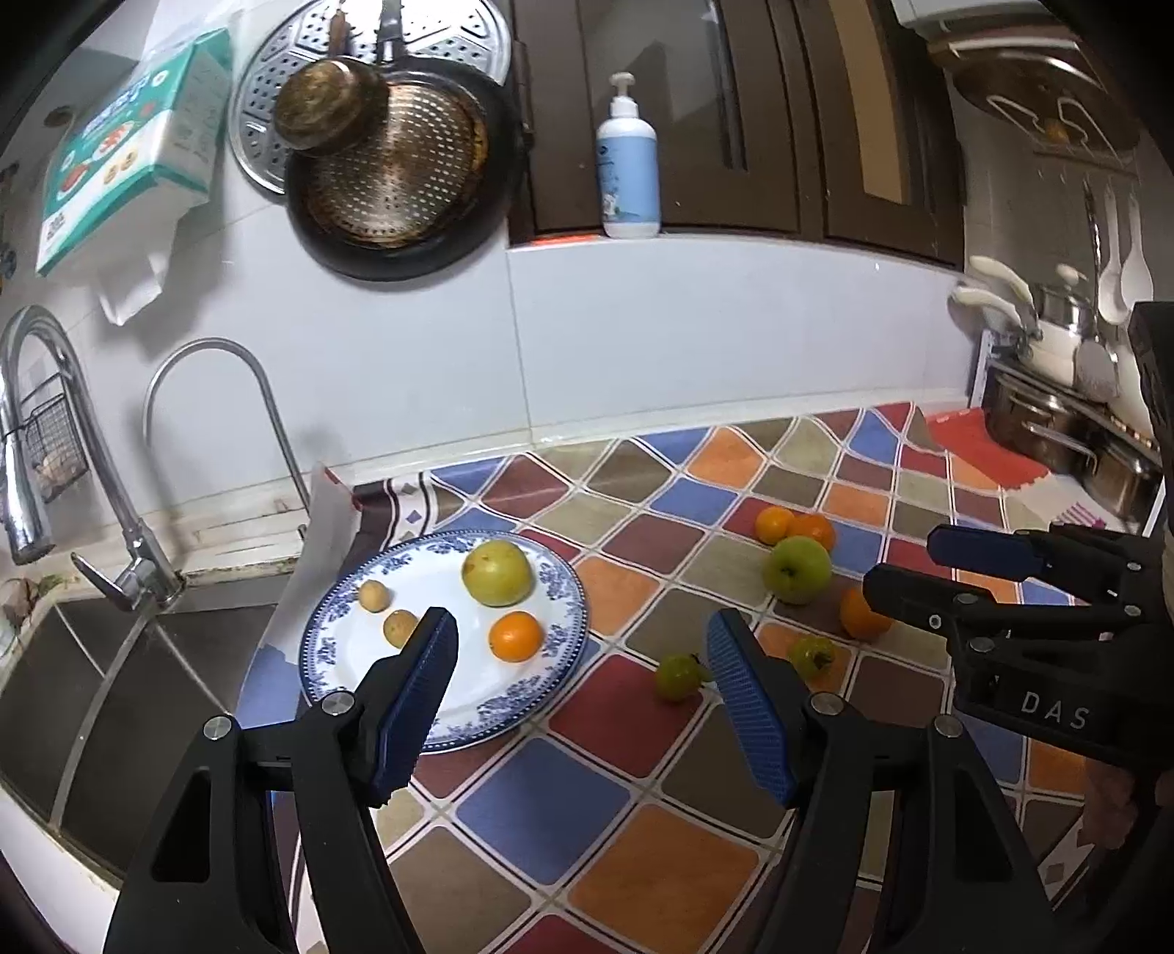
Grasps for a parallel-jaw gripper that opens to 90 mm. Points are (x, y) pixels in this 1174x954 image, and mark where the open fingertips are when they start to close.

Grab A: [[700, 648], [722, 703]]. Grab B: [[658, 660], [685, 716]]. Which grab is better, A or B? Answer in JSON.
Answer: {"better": "B", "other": "slips"}

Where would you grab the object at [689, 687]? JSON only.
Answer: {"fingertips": [[685, 641], [690, 733]]}

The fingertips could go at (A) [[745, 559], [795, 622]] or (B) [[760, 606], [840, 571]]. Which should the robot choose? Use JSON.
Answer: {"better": "B", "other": "slips"}

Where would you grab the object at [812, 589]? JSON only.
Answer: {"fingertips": [[746, 572], [842, 594]]}

